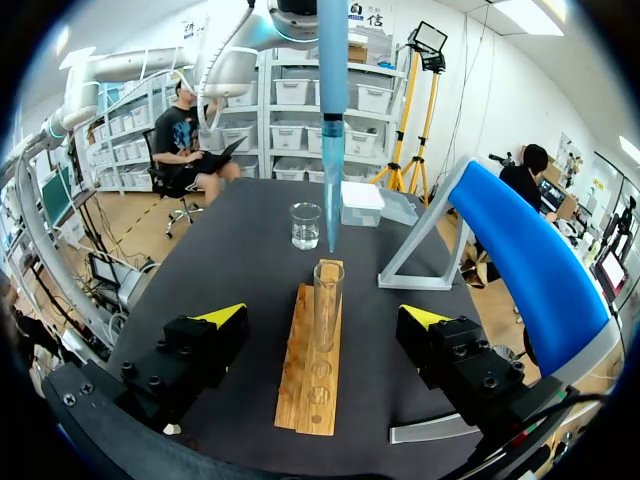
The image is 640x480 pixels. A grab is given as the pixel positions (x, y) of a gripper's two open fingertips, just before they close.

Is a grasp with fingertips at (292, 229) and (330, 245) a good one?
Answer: No

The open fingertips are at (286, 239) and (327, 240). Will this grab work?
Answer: No

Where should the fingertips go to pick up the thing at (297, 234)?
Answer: [[285, 223], [325, 223]]

